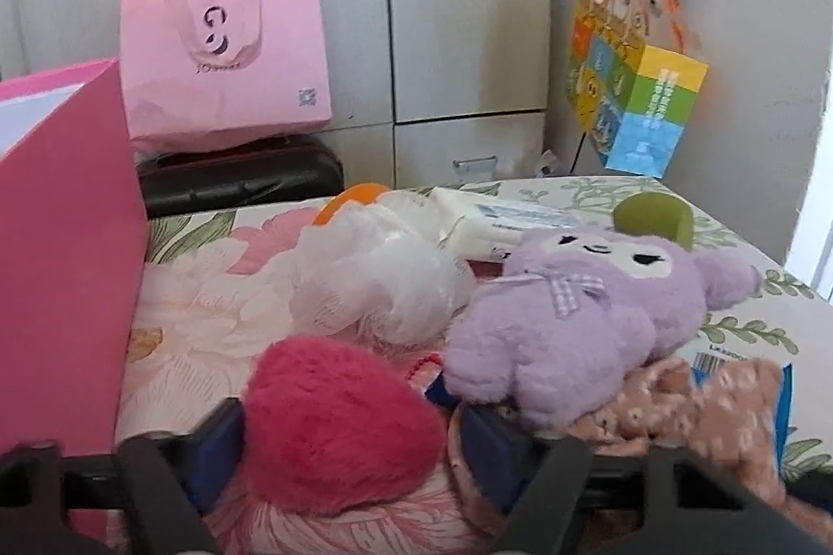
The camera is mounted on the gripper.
the pink fuzzy ball z-depth:
142 millimeters
the purple plush z-depth:
132 millimeters
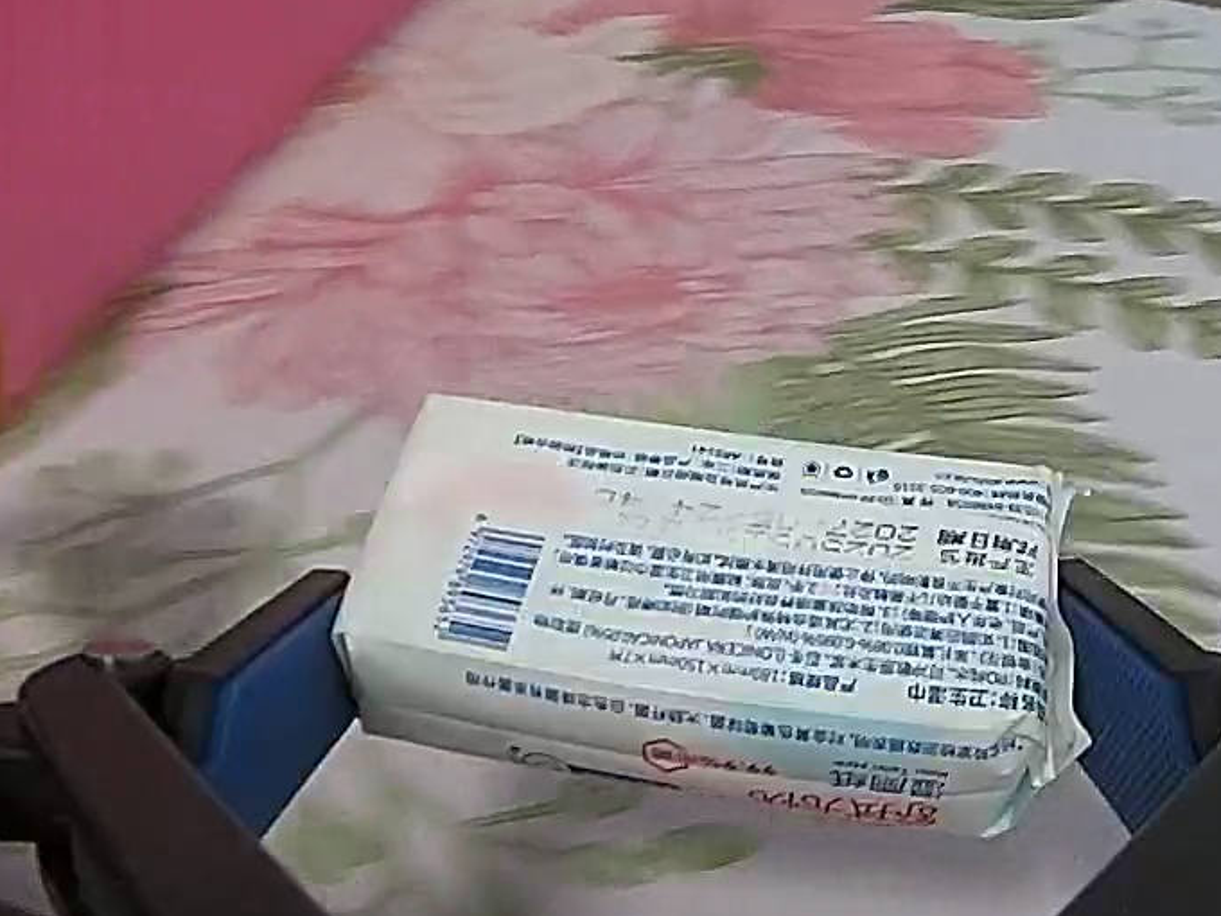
the white tissue pack z-depth:
124 millimeters
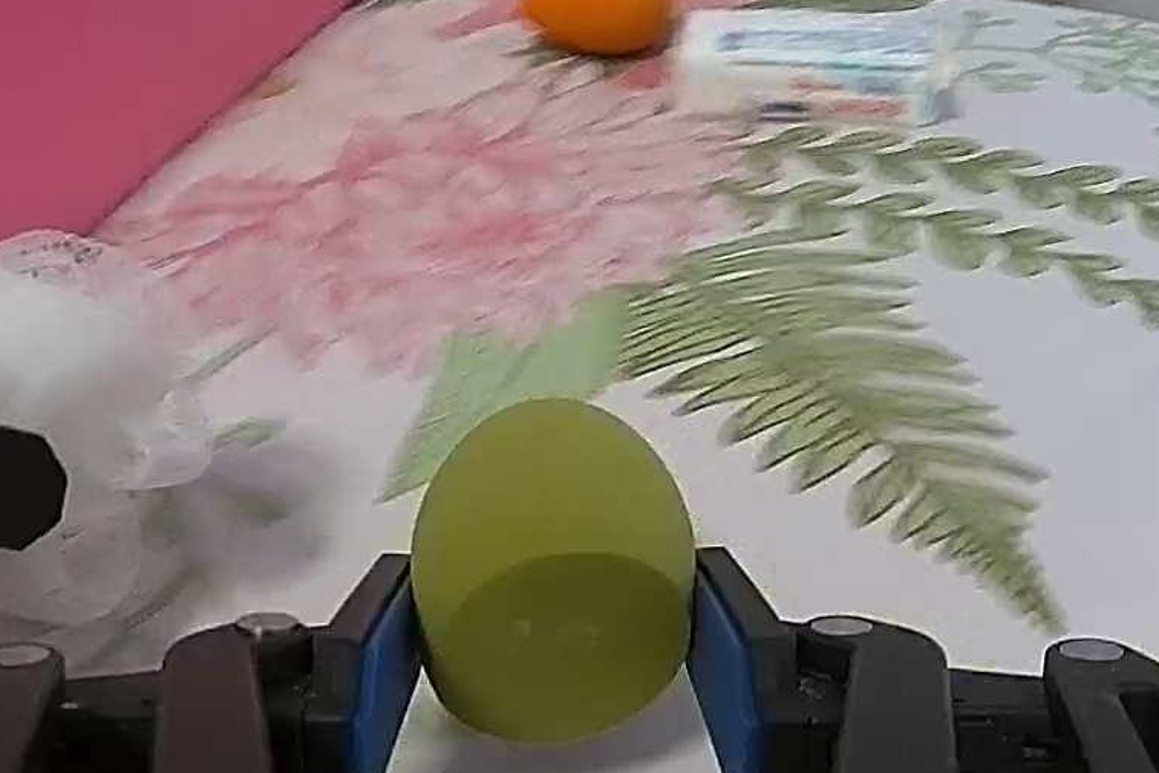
the green egg-shaped sponge z-depth:
125 millimeters
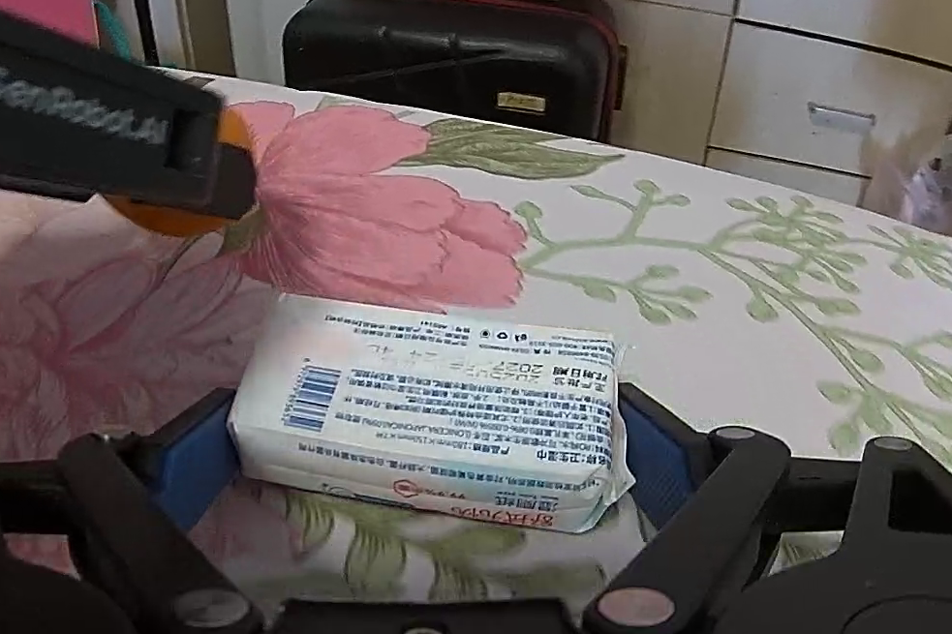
the black suitcase z-depth:
691 millimeters
